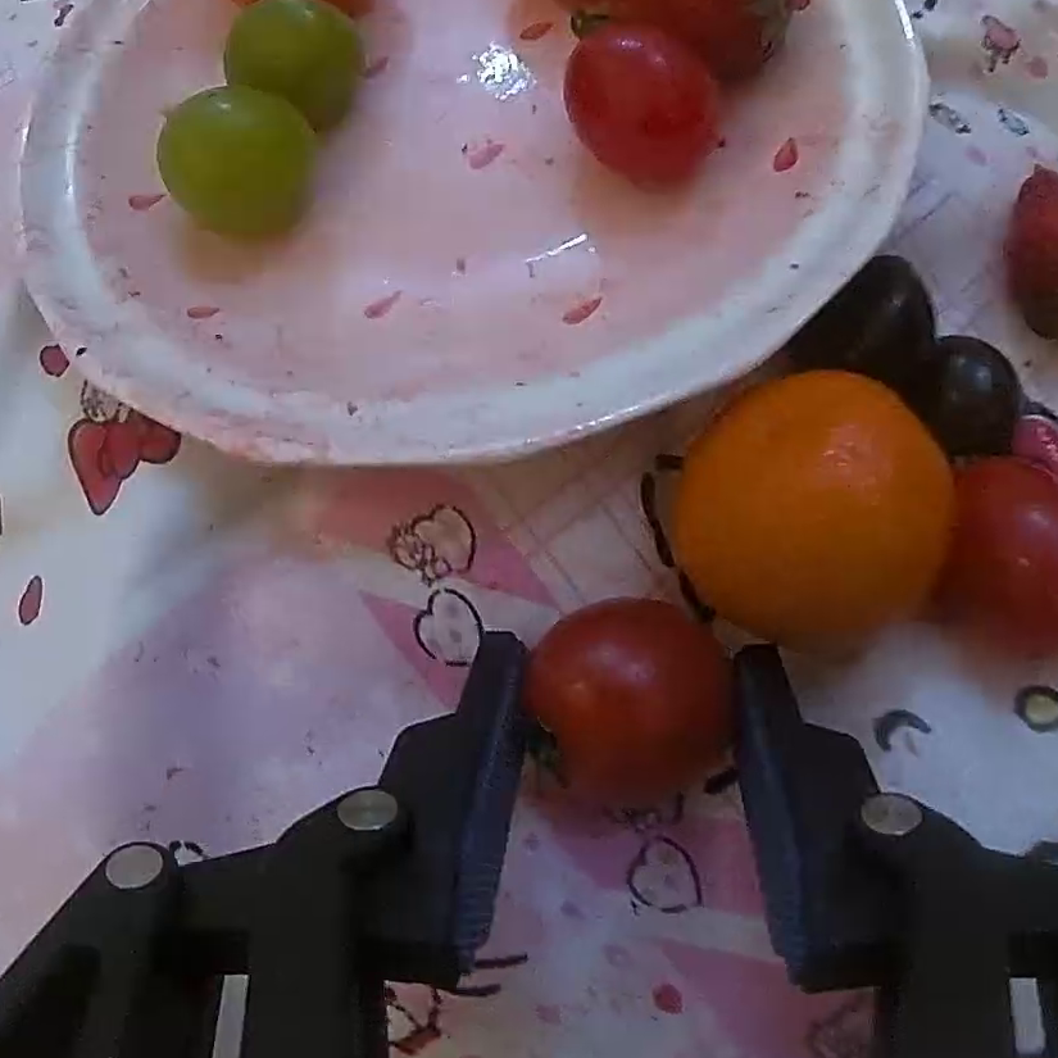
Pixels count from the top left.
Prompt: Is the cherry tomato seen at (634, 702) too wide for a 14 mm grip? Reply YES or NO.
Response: YES

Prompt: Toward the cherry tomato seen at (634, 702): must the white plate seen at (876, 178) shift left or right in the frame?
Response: Left

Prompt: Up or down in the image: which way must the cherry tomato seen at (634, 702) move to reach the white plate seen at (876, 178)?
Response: Up

